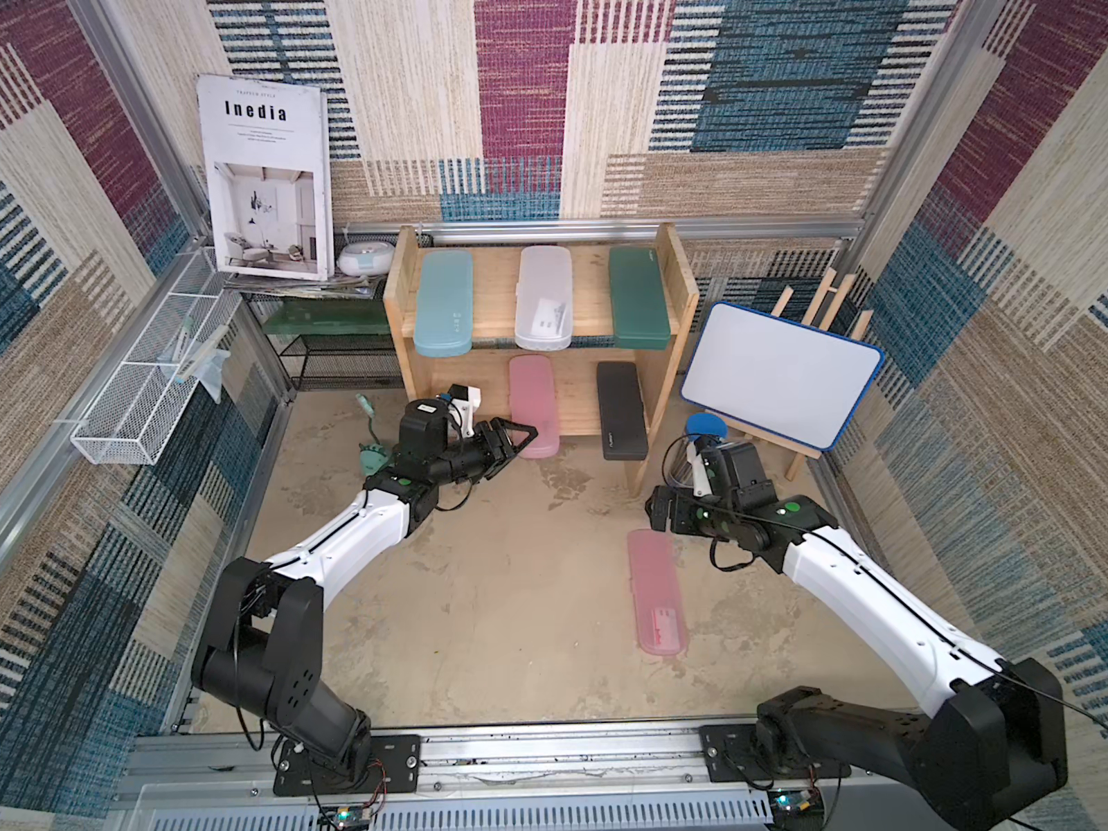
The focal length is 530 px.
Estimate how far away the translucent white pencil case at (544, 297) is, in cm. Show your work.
Real size: about 7.6 cm
Edge pixels: (516, 297), (573, 297)
Size in pixels = 573 - 516 = 57 px
Distance from the camera = focal length * real size / size in pixels = 530 * 7.6 / 57 = 70.7 cm
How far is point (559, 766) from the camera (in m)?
0.752
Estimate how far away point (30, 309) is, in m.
0.617
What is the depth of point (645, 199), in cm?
94.0
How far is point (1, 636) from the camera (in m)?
0.578
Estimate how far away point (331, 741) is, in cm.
60.9
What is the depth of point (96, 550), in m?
0.713
